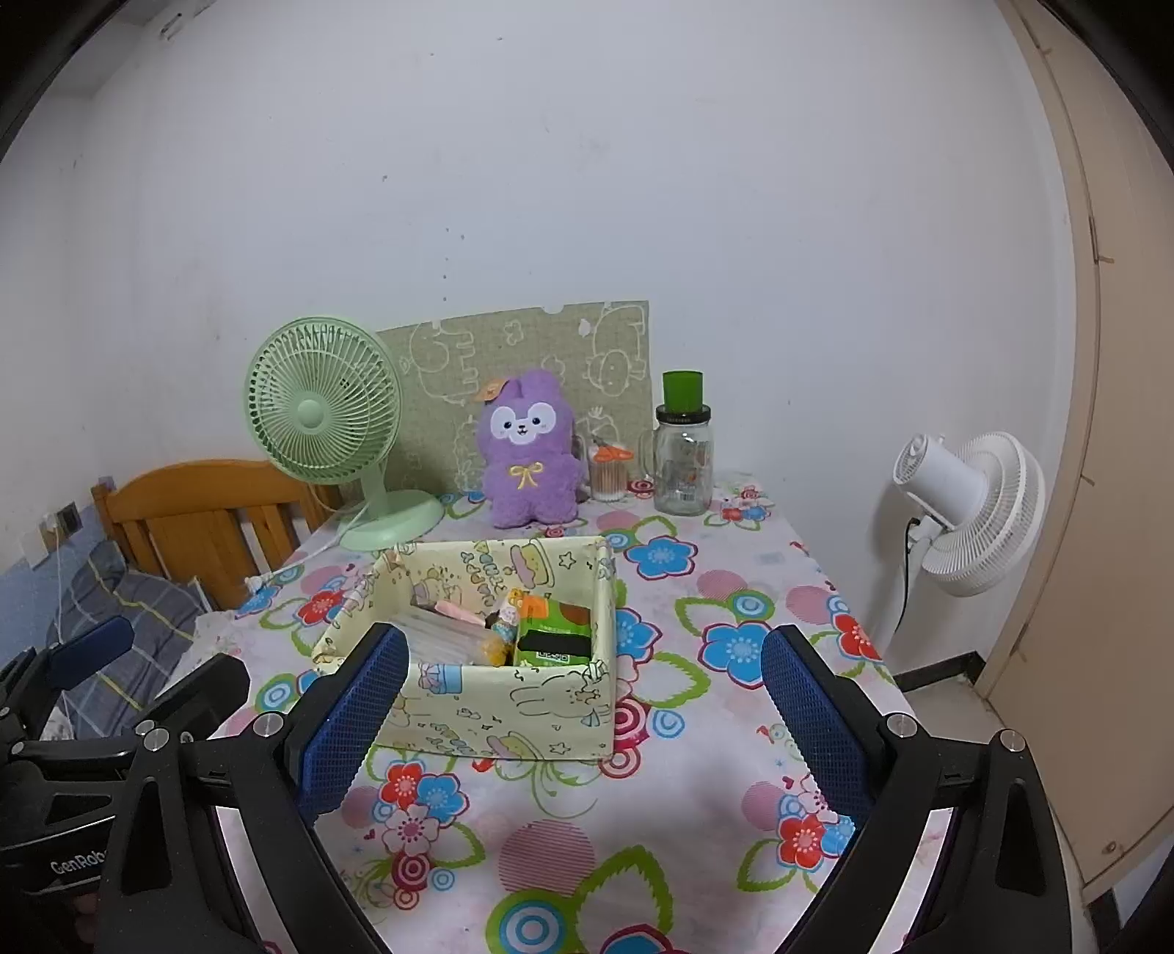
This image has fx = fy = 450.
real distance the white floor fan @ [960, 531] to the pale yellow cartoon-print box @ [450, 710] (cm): 73.8
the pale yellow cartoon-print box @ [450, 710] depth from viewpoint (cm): 24.5
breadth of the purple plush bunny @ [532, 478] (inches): 4.9
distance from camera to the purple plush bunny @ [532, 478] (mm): 582
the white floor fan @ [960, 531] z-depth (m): 0.529
